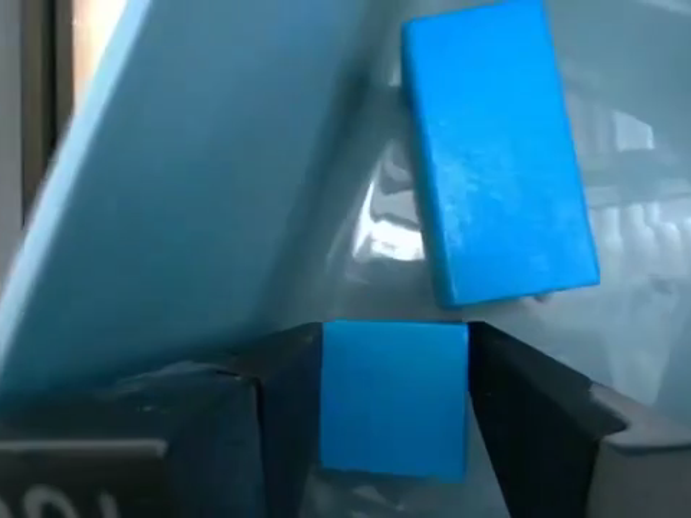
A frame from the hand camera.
Which is closer to the camera if you compare the spot at (590, 364) and the dark blue block seen at (393, 415)?
the dark blue block seen at (393, 415)
Please give distance of the spot at (377, 20) from the dark blue block seen at (393, 415).
0.095 metres
How far is the spot at (26, 190) from where the picture was taken?
0.133 metres
From the camera, how far is the spot at (520, 314)?
0.118 metres
So how far away from us is the spot at (559, 476) in this picture?
0.066 metres
